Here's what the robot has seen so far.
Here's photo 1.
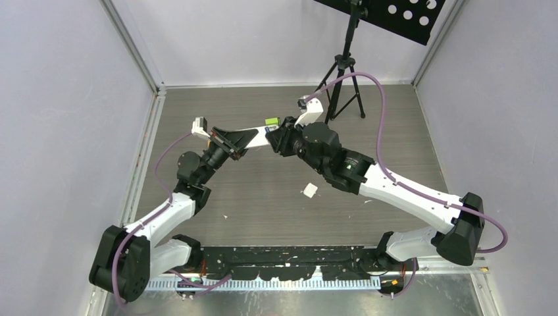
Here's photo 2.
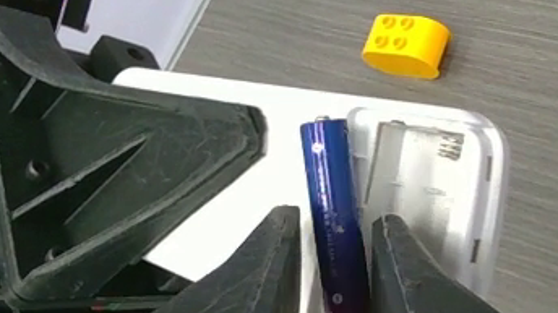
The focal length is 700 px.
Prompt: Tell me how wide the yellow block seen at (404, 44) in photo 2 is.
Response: Somewhere near 59 mm.

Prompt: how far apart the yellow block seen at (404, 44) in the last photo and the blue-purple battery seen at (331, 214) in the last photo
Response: approx 374 mm

